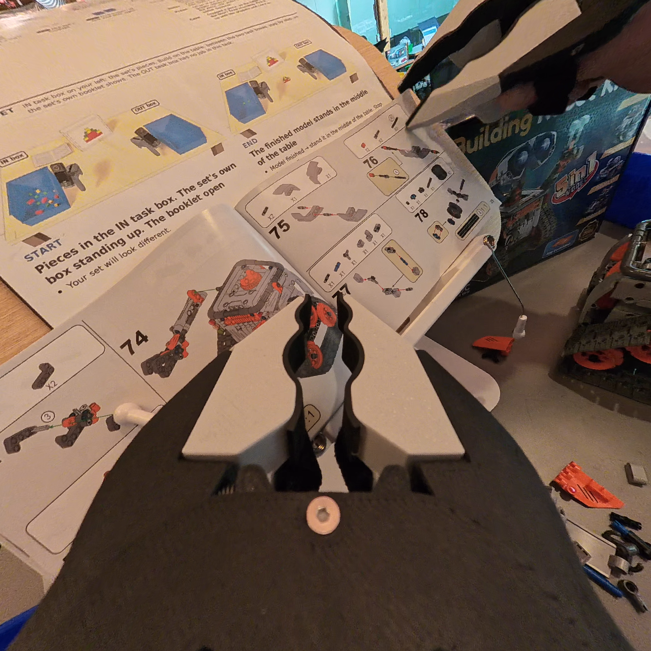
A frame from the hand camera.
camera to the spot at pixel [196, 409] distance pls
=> 7.3 cm.
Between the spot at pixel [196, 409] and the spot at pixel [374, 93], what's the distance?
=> 26.8 cm.
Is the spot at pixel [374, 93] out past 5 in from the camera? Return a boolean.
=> True
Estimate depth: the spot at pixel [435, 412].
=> 7.2 cm.
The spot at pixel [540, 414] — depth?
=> 27.8 cm.
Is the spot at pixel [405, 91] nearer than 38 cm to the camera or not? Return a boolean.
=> True
